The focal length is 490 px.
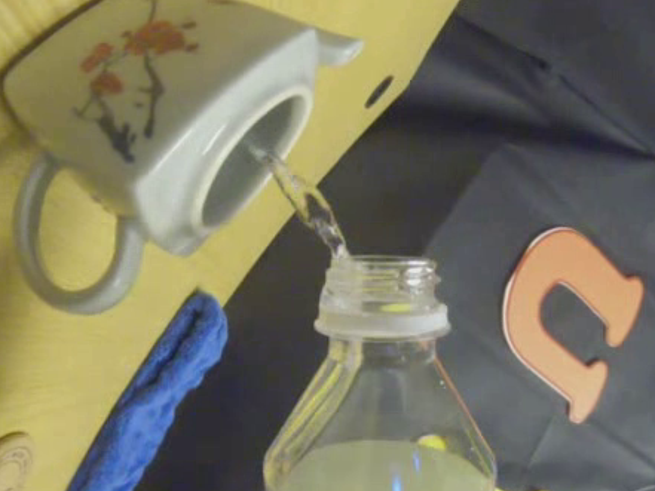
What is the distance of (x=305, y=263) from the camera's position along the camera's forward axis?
65.1cm

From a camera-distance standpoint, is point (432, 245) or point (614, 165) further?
point (614, 165)

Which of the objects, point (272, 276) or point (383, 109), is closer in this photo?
point (272, 276)

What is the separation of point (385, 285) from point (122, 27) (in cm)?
8.7

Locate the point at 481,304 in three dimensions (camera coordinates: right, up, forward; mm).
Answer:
(239, -100, 705)

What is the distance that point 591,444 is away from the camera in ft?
2.249

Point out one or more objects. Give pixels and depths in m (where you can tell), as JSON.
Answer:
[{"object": "white ceramic teapot", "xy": [159, 123], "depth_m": 0.074}, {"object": "folded blue cloth", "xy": [135, 426]}]

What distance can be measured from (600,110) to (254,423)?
94.2 centimetres

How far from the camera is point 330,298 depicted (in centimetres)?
10.8

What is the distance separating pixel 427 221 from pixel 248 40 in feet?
2.180

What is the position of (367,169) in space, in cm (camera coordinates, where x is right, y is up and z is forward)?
(5.9, 13.5, 73.2)

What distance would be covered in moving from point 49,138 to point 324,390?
8.6cm

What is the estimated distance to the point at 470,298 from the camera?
703 millimetres

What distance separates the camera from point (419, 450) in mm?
91

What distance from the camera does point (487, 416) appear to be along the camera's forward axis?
65.0cm

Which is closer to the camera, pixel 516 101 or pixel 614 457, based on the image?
pixel 614 457

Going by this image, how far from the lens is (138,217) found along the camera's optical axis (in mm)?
79

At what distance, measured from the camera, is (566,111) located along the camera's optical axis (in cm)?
88.4
